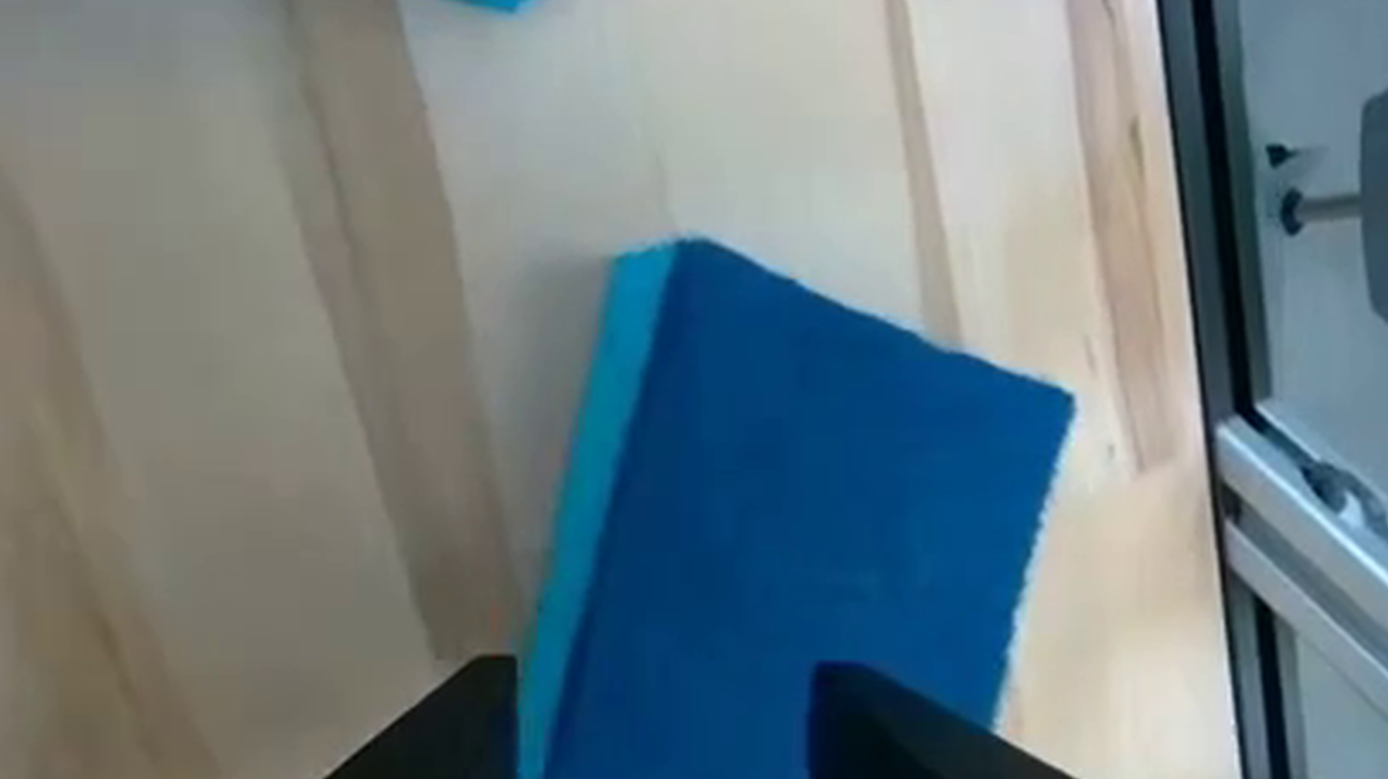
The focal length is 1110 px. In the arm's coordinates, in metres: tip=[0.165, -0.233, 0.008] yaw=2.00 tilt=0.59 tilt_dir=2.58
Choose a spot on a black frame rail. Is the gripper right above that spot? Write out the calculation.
Black frame rail: at (1209, 171)
Going straight down, the gripper lands at: (646, 702)
Offset right in the picture ~ 0.117 m
Offset up in the picture ~ 0.074 m
Picture right, in the arm's axes = (cos(yaw), sin(yaw)) = (cos(2.00), sin(2.00)) = (-0.416, 0.909)
Picture up, in the arm's axes = (-sin(yaw), cos(yaw)) = (-0.909, -0.416)
Move = offset right * picture right + offset up * picture up = 0.117 * (-0.416, 0.909) + 0.074 * (-0.909, -0.416) = (-0.116, 0.076) m
New position = tip + move = (0.165, -0.233) + (-0.116, 0.076) = (0.049, -0.157) m
Distance to move = sqrt((-0.116)**2 + 0.076**2) = 0.139 m
Lined up (within 0.02 m)? 0.139 >= 0.02, so no
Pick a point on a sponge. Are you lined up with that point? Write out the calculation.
Sponge: at (811, 549)
Going straight down, the gripper lands at: (646, 702)
Offset right in the picture ~ 0.020 m
Offset up in the picture ~ 0.016 m
Picture right, in the arm's axes = (cos(yaw), sin(yaw)) = (cos(2.00), sin(2.00)) = (-0.416, 0.909)
Picture up, in the arm's axes = (-sin(yaw), cos(yaw)) = (-0.909, -0.416)
Move = offset right * picture right + offset up * picture up = 0.020 * (-0.416, 0.909) + 0.016 * (-0.909, -0.416) = (-0.023, 0.012) m
New position = tip + move = (0.165, -0.233) + (-0.023, 0.012) = (0.142, -0.221) m
Distance to move = sqrt((-0.023)**2 + 0.012**2) = 0.026 m
Lined up (within 0.02 m)? 0.026 >= 0.02, so no
